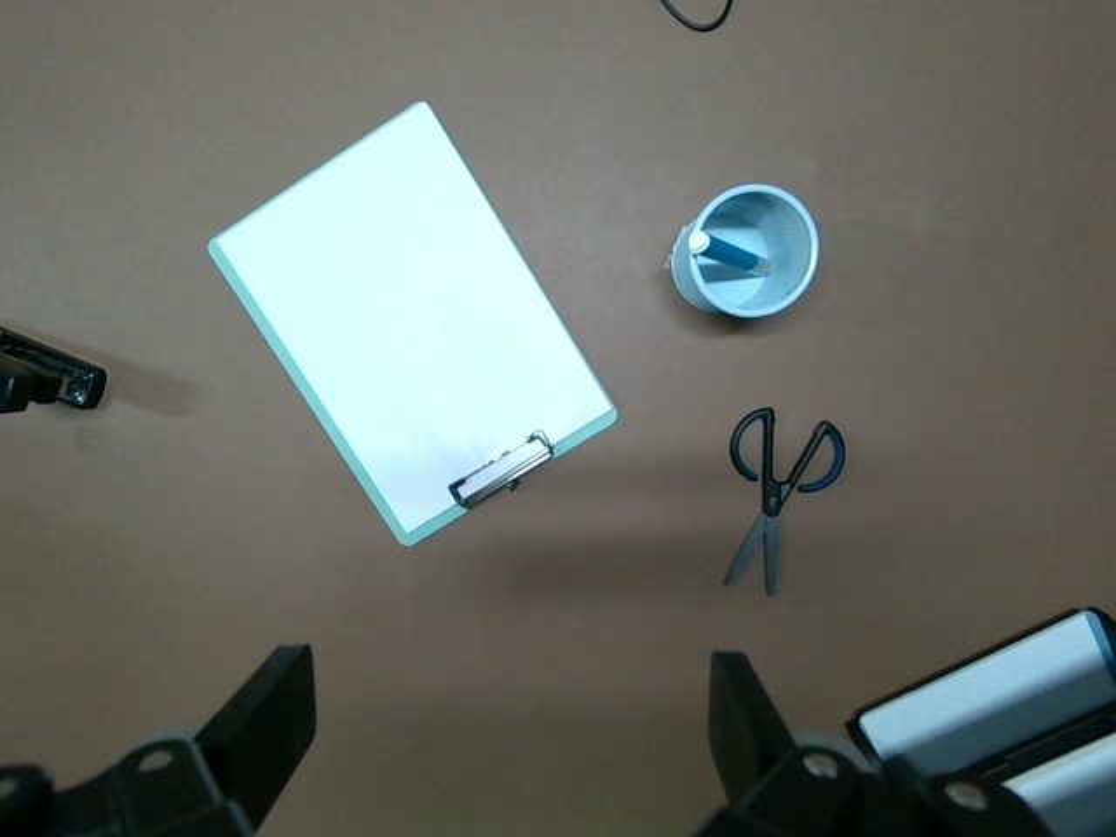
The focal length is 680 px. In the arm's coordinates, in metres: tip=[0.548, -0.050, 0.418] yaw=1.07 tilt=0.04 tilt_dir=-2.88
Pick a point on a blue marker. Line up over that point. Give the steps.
Blue marker: at (734, 260)
Spot straight below the gripper: (557, 448)
Offset right in the picture ≈ 0.135 m
Offset up in the picture ≈ 0.147 m
Picture right, in the arm's axes = (cos(yaw), sin(yaw)) = (cos(1.07), sin(1.07)) = (0.480, 0.877)
Picture up, in the arm's axes = (-sin(yaw), cos(yaw)) = (-0.877, 0.480)
Move = offset right · picture right + offset up · picture up = 0.135 · (0.480, 0.877) + 0.147 · (-0.877, 0.480) = (-0.064, 0.189) m
New position = tip + move = (0.548, -0.050) + (-0.064, 0.189) = (0.484, 0.139) m
Distance to move = √((-0.064)² + 0.189²) = 0.200 m
Lined up before moving (within 0.02 m)? 0.200 ≥ 0.02, so no
